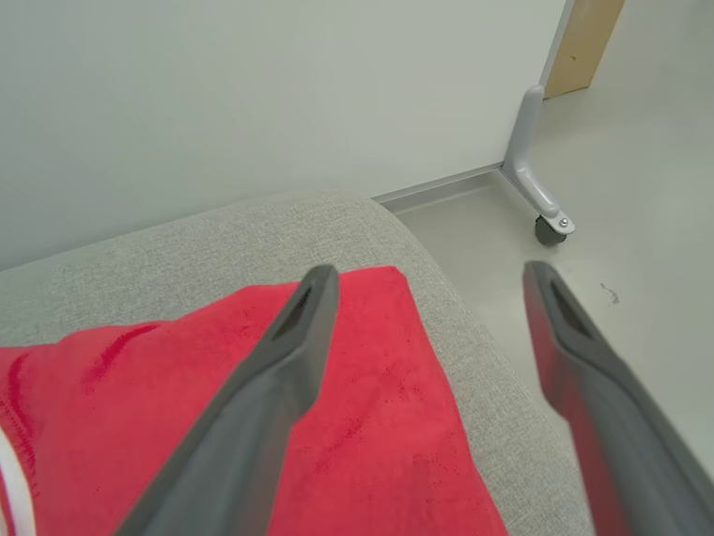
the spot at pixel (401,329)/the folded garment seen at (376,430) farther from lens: the spot at pixel (401,329)
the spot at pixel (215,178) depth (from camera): 644 mm
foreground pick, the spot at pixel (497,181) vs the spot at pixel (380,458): the spot at pixel (380,458)
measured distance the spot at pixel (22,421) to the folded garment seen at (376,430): 160 mm
